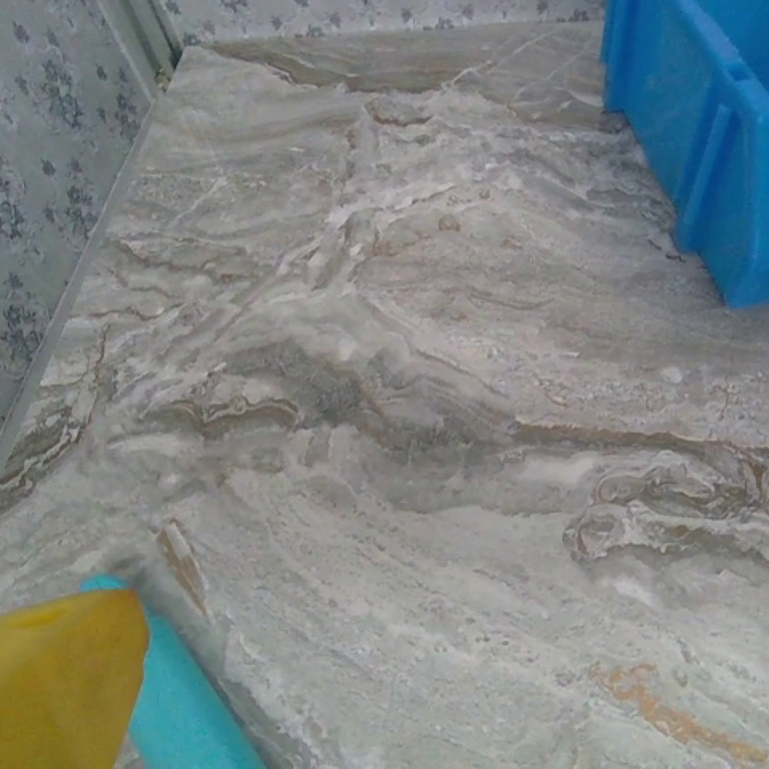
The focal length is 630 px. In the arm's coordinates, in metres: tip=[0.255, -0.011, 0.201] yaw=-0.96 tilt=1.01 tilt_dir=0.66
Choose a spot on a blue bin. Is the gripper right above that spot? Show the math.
Blue bin: pixel (697, 68)
Where the gripper would land: (492, 723)
Offset right in the picture ≈ 0.113 m
Offset up in the picture ≈ 0.277 m
Picture right, in the arm's axes = (cos(yaw), sin(yaw)) = (cos(-0.96), sin(-0.96)) = (0.574, -0.819)
Picture up, in the arm's axes = (-sin(yaw), cos(yaw)) = (0.819, 0.574)
Move = offset right × picture right + offset up × picture up = 0.113 × (0.574, -0.819) + 0.277 × (0.819, 0.574) = (0.292, 0.066) m
Goal = tip + move = (0.255, -0.011) + (0.292, 0.066) = (0.547, 0.055) m
Length of the move = √(0.292² + 0.066²) = 0.299 m
Lined up (within 0.02 m)? 0.299 ≥ 0.02, so no
